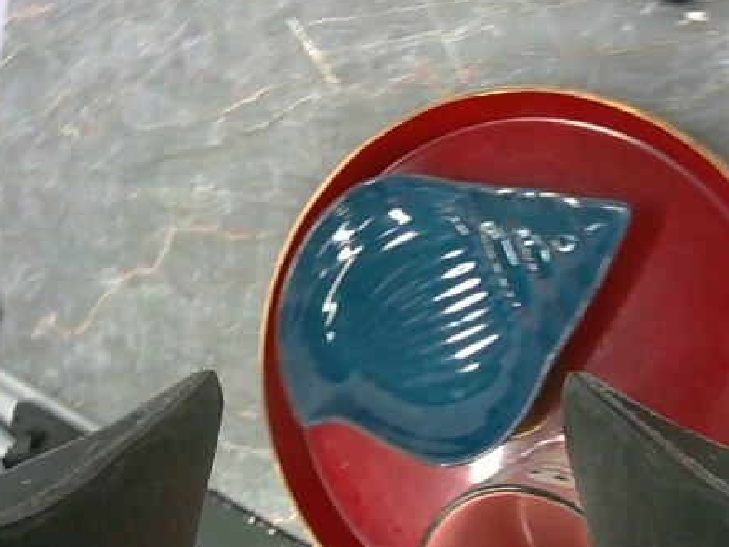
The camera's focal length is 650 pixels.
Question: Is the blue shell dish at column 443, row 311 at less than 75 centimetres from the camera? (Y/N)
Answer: Y

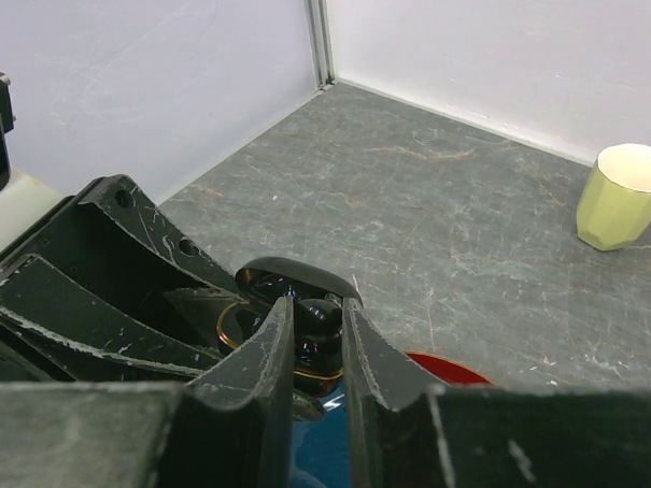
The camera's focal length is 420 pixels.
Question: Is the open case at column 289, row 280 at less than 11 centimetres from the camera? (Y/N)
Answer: N

